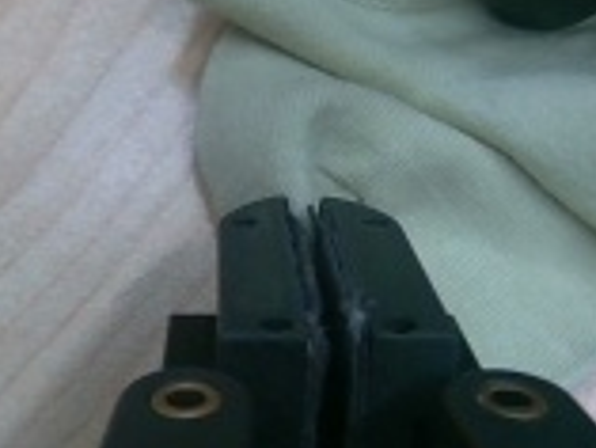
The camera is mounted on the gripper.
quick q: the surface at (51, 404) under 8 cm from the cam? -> No.
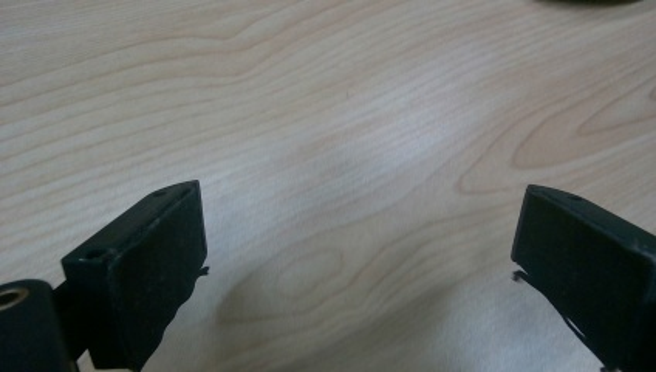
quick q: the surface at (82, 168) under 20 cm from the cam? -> Yes.
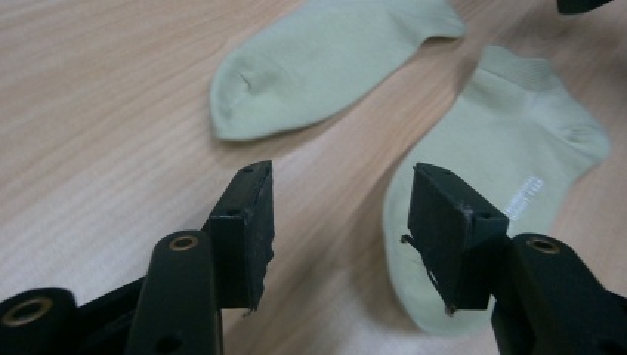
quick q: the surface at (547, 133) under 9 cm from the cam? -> No.
